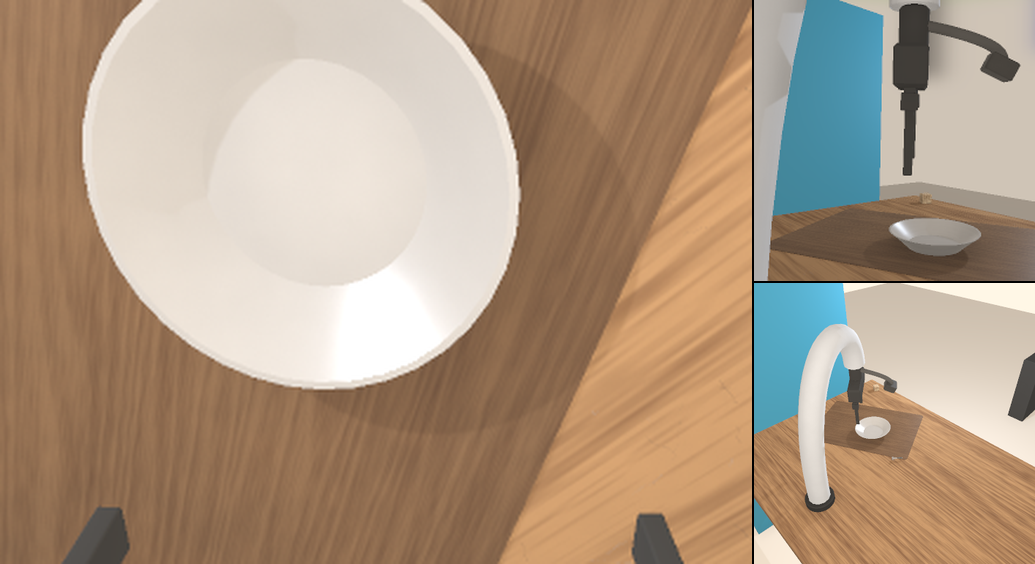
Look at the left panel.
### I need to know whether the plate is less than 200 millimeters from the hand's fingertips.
Yes.

